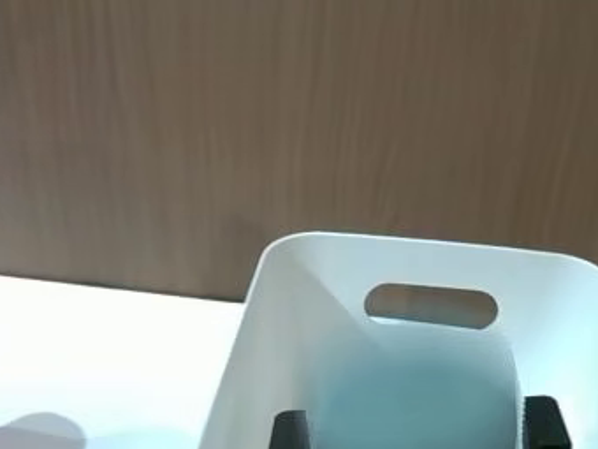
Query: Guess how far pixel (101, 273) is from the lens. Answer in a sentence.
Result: It's about 0.542 m away.
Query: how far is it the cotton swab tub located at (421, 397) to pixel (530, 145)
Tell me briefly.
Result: 0.318 m or so.
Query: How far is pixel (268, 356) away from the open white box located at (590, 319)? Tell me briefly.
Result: ~0.176 m
